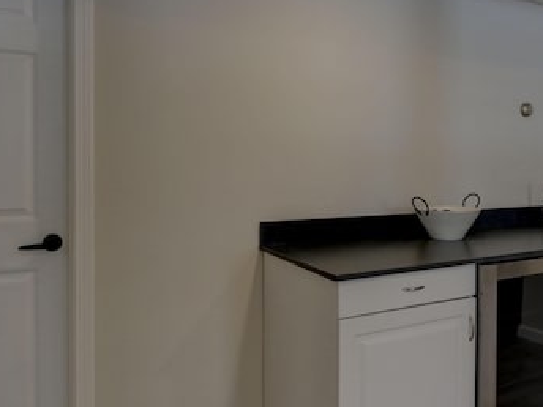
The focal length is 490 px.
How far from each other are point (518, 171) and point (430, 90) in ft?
2.79

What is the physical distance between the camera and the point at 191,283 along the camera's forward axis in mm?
2162

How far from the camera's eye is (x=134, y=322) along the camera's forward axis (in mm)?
2081

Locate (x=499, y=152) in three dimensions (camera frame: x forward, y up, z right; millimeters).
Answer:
(2888, 314, 1397)

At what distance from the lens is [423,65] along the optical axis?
2619 mm

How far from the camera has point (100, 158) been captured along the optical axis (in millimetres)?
1987

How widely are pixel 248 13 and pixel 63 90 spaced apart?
0.85 metres

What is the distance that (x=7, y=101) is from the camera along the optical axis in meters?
1.93

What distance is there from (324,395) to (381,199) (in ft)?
3.59

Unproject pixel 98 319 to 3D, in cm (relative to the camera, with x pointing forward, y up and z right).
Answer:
(203, -45, -67)

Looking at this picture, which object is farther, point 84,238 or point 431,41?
point 431,41

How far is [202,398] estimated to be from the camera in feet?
7.26

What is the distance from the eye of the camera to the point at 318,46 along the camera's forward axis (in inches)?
92.0

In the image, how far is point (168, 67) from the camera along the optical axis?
81.5 inches

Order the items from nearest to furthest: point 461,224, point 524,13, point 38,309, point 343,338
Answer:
point 343,338
point 38,309
point 461,224
point 524,13

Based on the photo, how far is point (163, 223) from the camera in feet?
6.89

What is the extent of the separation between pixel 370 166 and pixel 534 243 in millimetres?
867

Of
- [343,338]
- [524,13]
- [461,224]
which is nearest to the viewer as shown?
[343,338]

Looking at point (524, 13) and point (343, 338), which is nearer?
point (343, 338)

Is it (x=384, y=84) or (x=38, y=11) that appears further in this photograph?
(x=384, y=84)

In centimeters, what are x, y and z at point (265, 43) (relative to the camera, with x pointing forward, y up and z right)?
(223, 74, -2)

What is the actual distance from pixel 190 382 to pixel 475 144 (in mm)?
2009

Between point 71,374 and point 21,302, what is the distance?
13.6 inches
